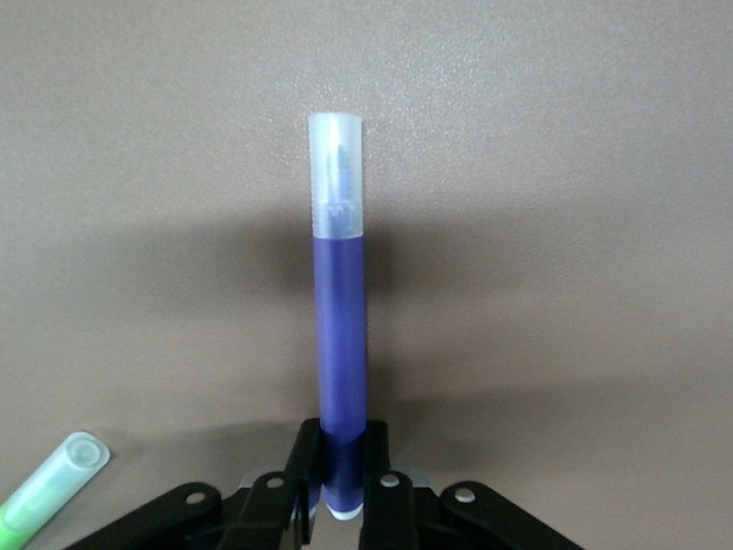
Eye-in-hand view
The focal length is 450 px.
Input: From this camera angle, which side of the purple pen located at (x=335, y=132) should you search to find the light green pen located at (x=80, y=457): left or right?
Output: left
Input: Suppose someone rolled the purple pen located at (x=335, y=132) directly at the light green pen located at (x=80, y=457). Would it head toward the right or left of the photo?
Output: left
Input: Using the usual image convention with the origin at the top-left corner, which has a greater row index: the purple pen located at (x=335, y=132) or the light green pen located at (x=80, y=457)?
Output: the light green pen
